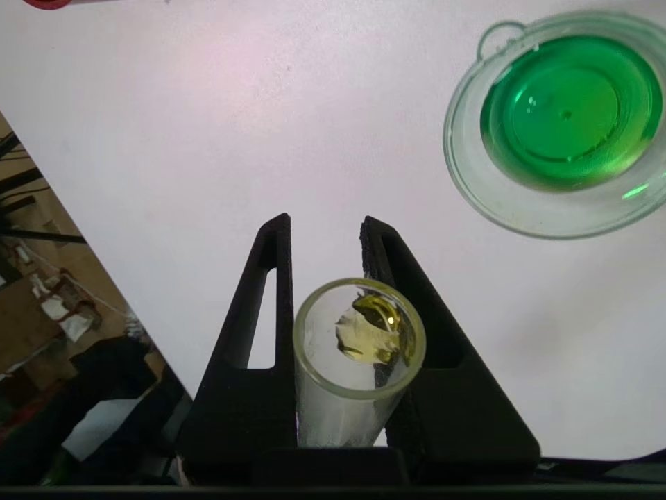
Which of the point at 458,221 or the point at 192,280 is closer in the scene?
the point at 458,221

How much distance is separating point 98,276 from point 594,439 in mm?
2075

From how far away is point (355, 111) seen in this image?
258 millimetres

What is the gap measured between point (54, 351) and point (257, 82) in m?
2.876

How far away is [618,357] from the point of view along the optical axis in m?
0.261

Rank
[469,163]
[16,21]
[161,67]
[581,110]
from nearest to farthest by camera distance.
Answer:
[581,110]
[469,163]
[161,67]
[16,21]

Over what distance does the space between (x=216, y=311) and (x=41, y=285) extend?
2132mm

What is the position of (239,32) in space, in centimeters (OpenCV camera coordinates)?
(-5.7, -13.2, 26.5)

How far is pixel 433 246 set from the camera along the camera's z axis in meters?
0.277

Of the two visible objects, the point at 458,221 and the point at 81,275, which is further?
the point at 81,275

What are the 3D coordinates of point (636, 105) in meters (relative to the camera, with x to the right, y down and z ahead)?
(0.126, -0.060, 0.199)

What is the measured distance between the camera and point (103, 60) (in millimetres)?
320

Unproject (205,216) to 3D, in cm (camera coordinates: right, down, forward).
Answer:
(-10.3, -2.7, 35.1)

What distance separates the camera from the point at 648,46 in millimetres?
188

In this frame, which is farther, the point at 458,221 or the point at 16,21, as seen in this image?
the point at 16,21

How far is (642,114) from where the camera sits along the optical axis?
199 mm

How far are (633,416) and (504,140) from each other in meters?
0.179

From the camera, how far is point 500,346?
0.290 m

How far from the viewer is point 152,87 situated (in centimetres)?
31.3

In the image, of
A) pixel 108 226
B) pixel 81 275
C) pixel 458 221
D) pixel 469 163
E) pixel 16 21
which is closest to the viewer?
pixel 469 163

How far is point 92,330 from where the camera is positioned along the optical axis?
2182mm

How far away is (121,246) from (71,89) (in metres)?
0.149

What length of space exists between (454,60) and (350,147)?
0.242 ft
